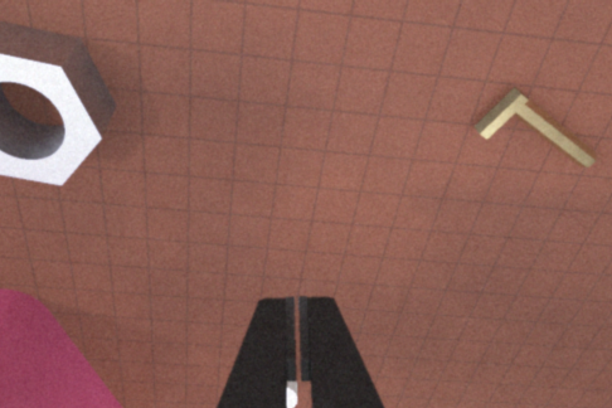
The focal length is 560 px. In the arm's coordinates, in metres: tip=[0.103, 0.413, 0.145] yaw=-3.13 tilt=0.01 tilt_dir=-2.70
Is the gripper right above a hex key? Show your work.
Hex key: at (538, 125)
Where the gripper would land: (289, 146)
Error right in the picture ≈ 0.078 m
Error up in the picture ≈ 0.007 m
Picture right, in the arm's axes = (cos(yaw), sin(yaw)) = (cos(-3.13), sin(-3.13)) = (-1.000, -0.012)
Picture up, in the arm's axes = (-sin(yaw), cos(yaw)) = (0.012, -1.000)
Move = error right * picture right + error up * picture up = 0.078 * (-1.000, -0.012) + 0.007 * (0.012, -1.000) = (-0.078, -0.008) m
New position = tip + move = (0.103, 0.413) + (-0.078, -0.008) = (0.025, 0.405) m
Distance to move = sqrt((-0.078)^2 + (-0.008)^2) = 0.078 m
Lined up (within 0.02 m)? 0.078 >= 0.02, so no
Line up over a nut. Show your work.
Nut: at (8, 129)
Where the gripper would land: (289, 146)
Error right in the picture ≈ -0.085 m
Error up in the picture ≈ 0.016 m
Picture right, in the arm's axes = (cos(yaw), sin(yaw)) = (cos(-3.13), sin(-3.13)) = (-1.000, -0.012)
Picture up, in the arm's axes = (-sin(yaw), cos(yaw)) = (0.012, -1.000)
Move = error right * picture right + error up * picture up = -0.085 * (-1.000, -0.012) + 0.016 * (0.012, -1.000) = (0.085, -0.015) m
New position = tip + move = (0.103, 0.413) + (0.085, -0.015) = (0.188, 0.398) m
Distance to move = sqrt(0.085^2 + (-0.015)^2) = 0.086 m
Lined up already (within 0.02 m)? 0.086 >= 0.02, so no
